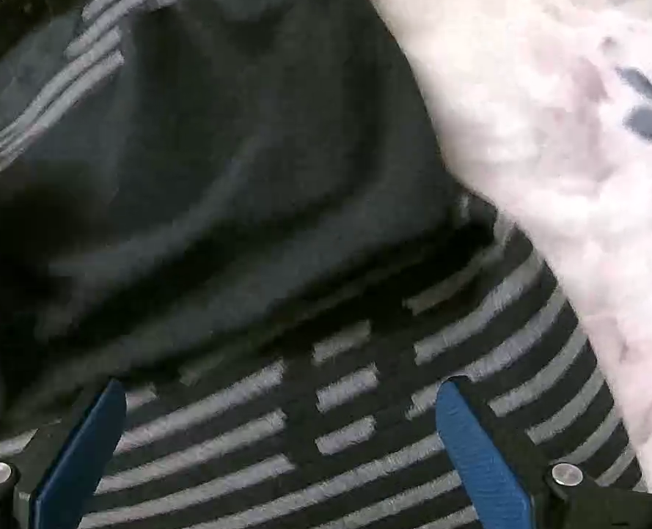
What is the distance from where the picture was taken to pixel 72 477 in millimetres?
71

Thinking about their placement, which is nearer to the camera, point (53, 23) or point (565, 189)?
point (565, 189)

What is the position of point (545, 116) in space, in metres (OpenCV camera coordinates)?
(0.103, -0.068, 0.186)

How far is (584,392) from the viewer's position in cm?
15.4

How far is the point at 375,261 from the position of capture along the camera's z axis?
0.577 feet

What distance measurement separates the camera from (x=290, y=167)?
181 mm

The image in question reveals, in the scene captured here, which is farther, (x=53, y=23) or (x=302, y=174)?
(x=53, y=23)

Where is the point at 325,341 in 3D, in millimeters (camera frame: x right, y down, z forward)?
(0, 30, 179)

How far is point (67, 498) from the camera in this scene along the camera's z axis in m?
0.068

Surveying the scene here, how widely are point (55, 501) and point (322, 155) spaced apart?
153 millimetres

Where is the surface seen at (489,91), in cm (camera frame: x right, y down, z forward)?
(7.8, -7.9, 19.2)

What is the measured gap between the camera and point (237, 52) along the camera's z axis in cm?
19.9

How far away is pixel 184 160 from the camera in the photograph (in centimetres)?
19.4

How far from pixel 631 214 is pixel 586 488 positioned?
152mm

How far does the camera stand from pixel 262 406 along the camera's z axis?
17.9 centimetres

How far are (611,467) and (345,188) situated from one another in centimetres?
15.9

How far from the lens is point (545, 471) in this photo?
0.247ft

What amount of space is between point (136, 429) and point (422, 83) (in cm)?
20.9

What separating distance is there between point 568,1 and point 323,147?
6.50 inches

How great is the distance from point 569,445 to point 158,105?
0.231m

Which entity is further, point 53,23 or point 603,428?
point 53,23
